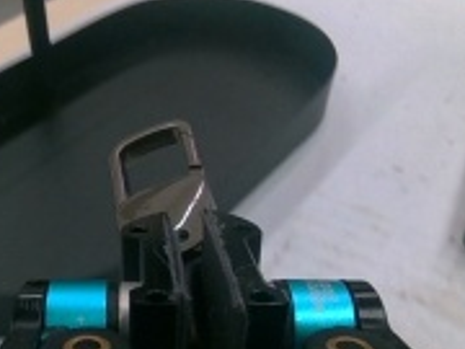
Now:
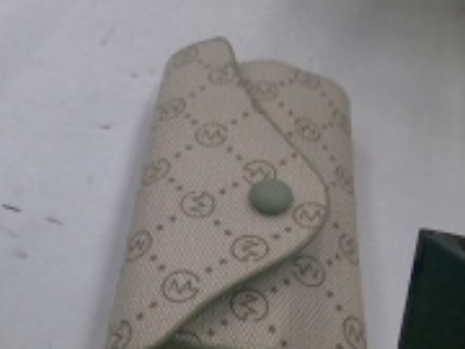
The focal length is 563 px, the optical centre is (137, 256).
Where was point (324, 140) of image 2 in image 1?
out of view
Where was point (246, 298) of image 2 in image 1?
out of view
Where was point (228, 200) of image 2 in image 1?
out of view
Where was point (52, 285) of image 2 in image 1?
[424, 205]
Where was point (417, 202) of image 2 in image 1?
out of view
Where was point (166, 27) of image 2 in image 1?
out of view
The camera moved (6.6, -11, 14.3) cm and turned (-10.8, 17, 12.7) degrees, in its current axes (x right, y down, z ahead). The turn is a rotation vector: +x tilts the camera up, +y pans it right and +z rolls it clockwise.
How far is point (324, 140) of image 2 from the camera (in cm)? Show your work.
In image 1: out of view, so can't triangulate
Depth ≈ 16.1 cm
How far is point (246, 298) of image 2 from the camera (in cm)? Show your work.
In image 1: out of view, so can't triangulate
Depth ≈ 12.6 cm
